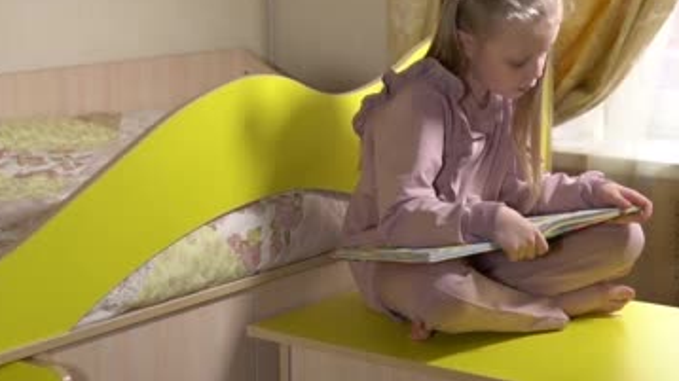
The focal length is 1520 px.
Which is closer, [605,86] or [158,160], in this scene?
[158,160]

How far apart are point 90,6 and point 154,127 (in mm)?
995

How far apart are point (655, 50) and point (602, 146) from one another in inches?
8.6

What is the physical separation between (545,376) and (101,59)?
142cm

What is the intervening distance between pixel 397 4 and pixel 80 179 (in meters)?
0.89

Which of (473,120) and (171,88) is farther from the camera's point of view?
(171,88)

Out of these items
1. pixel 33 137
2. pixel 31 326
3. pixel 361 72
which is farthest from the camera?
pixel 361 72

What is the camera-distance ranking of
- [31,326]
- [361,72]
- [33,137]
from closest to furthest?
[31,326] → [33,137] → [361,72]

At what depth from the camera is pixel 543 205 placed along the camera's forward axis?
2.28 meters

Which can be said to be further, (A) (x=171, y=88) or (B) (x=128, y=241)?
(A) (x=171, y=88)

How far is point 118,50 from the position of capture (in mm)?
3080

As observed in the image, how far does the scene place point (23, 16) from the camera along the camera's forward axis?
2891mm

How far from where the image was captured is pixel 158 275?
2134 mm

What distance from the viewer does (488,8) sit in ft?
6.88

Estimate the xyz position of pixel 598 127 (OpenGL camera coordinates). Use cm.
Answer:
(50, 12, -292)

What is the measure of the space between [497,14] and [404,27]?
3.20 feet

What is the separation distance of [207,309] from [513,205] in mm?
480

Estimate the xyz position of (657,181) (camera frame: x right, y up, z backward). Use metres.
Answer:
(0.59, 0.02, -2.81)

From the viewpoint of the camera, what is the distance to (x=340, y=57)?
10.7 feet

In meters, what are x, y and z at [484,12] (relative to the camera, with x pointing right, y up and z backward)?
(0.20, 0.25, -2.10)

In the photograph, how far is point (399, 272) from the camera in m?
2.12

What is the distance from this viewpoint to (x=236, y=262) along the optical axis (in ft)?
7.40

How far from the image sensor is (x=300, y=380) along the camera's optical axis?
7.21 feet
